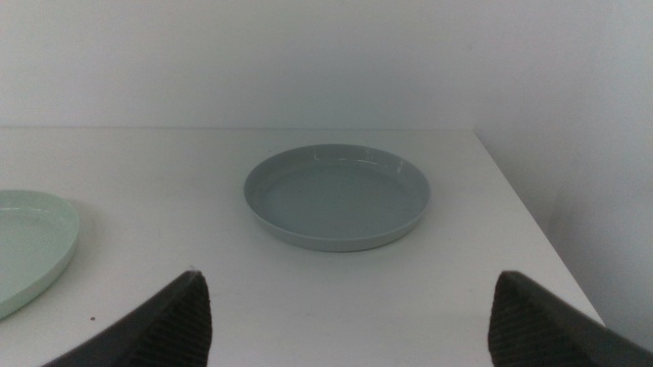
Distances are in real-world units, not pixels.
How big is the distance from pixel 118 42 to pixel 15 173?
20.1 cm

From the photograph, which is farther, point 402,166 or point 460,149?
point 460,149

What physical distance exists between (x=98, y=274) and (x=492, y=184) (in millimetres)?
408

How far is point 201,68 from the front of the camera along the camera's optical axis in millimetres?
606

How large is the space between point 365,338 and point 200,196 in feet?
0.789

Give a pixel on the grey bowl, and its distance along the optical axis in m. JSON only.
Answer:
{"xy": [337, 196], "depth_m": 0.482}

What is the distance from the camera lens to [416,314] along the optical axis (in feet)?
1.148

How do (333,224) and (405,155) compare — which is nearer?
(333,224)

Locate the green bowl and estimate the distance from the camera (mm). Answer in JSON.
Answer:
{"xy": [30, 245], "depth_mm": 396}

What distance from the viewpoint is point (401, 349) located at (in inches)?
12.70

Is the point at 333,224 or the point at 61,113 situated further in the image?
the point at 61,113

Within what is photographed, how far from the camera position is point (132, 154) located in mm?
558

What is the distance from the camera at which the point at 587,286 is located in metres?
0.594

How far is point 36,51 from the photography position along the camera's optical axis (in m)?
0.589

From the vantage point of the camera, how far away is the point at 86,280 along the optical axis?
1.192ft

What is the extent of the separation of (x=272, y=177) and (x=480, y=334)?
26.3cm

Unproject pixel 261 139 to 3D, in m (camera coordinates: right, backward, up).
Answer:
(-0.087, -0.613, 0.058)

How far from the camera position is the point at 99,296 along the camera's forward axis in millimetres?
349

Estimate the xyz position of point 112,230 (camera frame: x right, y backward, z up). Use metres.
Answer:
(-0.194, -0.421, -0.044)
